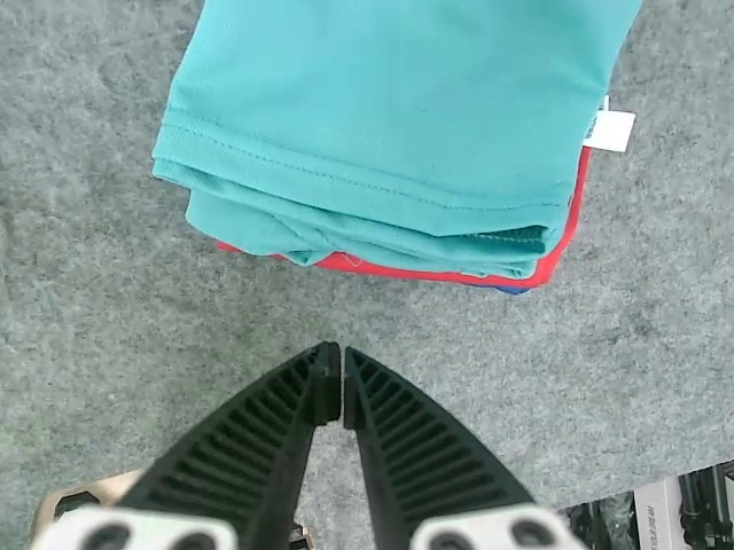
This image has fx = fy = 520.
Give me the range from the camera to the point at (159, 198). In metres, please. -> About 0.240 m from the camera.
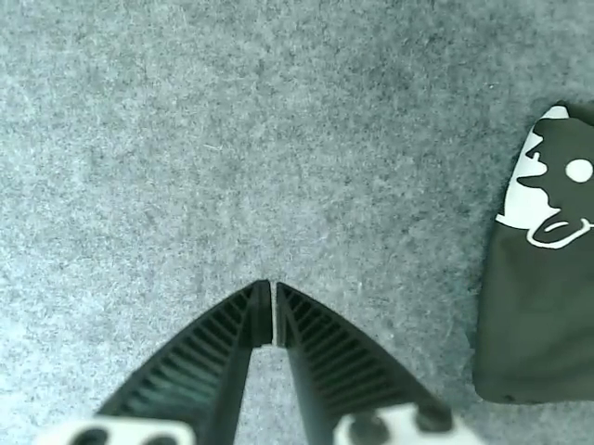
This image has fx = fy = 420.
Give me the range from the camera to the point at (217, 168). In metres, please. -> About 0.222 m from the camera.
